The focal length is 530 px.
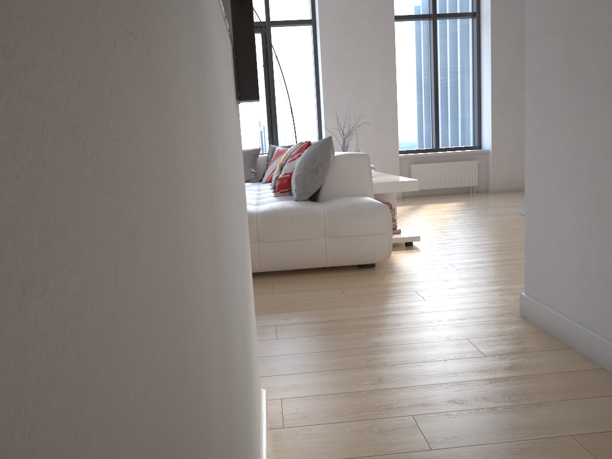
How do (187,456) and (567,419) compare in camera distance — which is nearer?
(187,456)

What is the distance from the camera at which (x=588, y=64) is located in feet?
5.78

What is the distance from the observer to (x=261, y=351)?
2.10m

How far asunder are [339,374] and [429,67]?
21.5 ft

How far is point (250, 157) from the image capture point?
237 inches

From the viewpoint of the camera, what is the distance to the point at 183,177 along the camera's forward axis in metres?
0.35

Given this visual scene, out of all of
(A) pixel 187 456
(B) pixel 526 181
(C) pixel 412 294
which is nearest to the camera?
(A) pixel 187 456

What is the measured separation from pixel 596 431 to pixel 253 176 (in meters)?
4.87

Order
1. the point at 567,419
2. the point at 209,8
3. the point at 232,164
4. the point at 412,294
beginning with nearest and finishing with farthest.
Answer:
the point at 209,8 < the point at 232,164 < the point at 567,419 < the point at 412,294

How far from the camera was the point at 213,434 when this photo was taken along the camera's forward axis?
41cm

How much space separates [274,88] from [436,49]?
2336 millimetres

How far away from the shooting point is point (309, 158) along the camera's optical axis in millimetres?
3531

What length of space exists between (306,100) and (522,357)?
6.08m

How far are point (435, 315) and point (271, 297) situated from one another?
0.90m

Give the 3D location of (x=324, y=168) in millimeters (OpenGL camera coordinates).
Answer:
(122, 409, -3535)

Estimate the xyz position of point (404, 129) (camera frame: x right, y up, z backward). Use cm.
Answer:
(142, 144, -765)

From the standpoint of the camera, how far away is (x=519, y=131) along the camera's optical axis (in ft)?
24.0

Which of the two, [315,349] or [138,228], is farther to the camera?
[315,349]

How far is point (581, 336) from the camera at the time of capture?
1.89 metres

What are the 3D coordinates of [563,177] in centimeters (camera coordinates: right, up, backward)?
(95, 19, -196)

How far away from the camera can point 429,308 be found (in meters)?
2.51

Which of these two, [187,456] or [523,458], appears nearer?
[187,456]

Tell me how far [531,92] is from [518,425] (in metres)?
1.34
